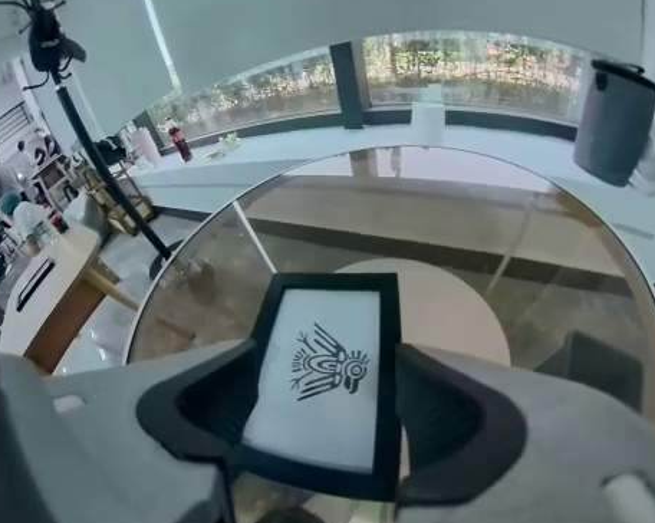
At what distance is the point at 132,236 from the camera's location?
4.514ft

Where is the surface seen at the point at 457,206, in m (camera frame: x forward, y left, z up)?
(0.366, -0.248, 0.100)

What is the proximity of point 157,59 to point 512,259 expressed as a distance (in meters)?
1.609

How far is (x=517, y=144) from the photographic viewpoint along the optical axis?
451mm

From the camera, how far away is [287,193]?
393 millimetres

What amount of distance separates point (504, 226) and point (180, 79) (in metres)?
1.376

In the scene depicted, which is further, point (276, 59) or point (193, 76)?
point (193, 76)

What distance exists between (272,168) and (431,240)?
553 mm

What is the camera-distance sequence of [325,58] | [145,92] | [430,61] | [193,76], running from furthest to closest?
[145,92]
[193,76]
[325,58]
[430,61]

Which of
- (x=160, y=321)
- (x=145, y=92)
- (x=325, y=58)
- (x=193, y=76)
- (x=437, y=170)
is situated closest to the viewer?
(x=160, y=321)

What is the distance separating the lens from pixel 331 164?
40.0 cm

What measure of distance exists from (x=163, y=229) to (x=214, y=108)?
943 mm

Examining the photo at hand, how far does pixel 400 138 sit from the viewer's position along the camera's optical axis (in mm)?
586

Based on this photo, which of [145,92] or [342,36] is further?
[145,92]

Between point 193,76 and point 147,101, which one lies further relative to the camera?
point 147,101

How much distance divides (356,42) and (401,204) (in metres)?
0.591

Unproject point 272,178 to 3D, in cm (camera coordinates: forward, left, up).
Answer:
(38.5, 10.6, 15.6)

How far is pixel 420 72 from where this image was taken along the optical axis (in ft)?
1.908

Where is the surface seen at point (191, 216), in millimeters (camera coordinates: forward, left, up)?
(1284, 906, 281)

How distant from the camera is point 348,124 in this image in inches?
27.54

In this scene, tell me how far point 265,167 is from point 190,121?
3.192 ft

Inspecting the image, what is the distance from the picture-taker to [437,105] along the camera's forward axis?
1.490ft

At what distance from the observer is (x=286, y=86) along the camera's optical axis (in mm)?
759
